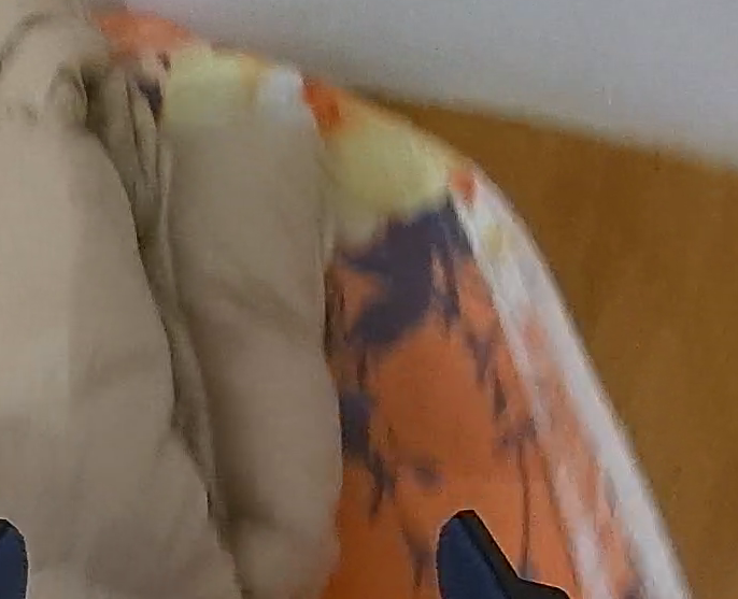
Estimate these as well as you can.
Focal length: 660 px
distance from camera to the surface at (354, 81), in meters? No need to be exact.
0.33 meters.
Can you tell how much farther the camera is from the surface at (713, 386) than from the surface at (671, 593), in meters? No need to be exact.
0.04 meters.
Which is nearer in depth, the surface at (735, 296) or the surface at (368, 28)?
The surface at (735, 296).
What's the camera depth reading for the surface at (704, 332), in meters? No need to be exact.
0.19 meters.
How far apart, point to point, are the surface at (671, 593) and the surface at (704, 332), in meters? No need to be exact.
0.08 meters.
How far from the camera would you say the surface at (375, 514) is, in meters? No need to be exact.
0.17 meters.
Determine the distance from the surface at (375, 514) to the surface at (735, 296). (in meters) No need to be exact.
0.13 meters.
